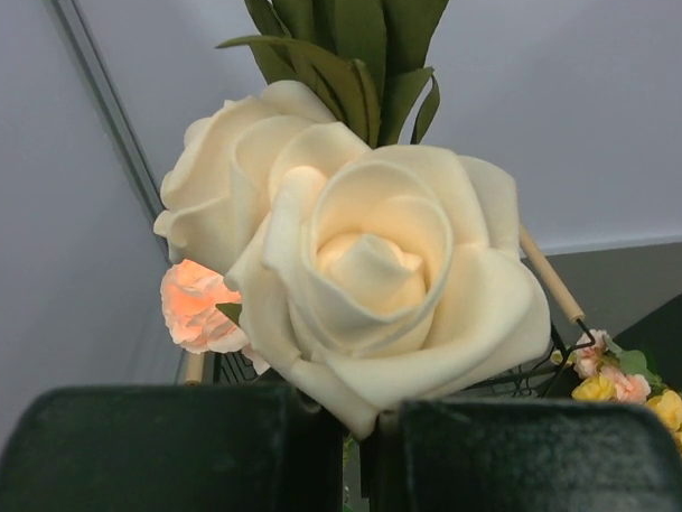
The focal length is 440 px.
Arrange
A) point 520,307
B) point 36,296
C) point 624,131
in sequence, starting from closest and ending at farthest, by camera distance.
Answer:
point 520,307 < point 36,296 < point 624,131

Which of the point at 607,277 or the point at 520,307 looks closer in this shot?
the point at 520,307

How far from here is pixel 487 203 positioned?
8.1 centimetres

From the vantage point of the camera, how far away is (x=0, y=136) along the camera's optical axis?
1.469 feet

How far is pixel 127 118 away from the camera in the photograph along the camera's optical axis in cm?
66.8

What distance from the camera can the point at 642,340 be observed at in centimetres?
68.4

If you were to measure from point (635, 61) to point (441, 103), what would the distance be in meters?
0.296

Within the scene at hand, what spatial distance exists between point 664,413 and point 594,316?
22.4cm

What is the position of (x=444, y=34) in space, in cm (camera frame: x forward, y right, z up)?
(60.9, 14.6, 31.3)

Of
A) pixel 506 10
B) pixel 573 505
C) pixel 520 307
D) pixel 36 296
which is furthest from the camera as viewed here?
pixel 506 10

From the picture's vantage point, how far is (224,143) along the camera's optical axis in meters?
0.084

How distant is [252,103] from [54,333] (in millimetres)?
527

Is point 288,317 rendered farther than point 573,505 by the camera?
Yes

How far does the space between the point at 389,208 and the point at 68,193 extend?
592 millimetres

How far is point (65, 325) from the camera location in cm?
51.8

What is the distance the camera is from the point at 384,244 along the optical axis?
7.4 cm

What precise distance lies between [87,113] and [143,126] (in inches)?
3.45

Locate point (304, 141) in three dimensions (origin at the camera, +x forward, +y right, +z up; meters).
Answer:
(0.078, -0.007, 0.020)

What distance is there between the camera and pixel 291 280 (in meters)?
0.071

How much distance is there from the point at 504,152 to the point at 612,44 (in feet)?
0.697

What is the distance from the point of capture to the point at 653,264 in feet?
2.637

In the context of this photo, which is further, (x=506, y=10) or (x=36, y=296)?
(x=506, y=10)

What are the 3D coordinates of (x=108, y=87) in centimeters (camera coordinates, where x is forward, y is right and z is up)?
(62.6, -33.4, 24.1)
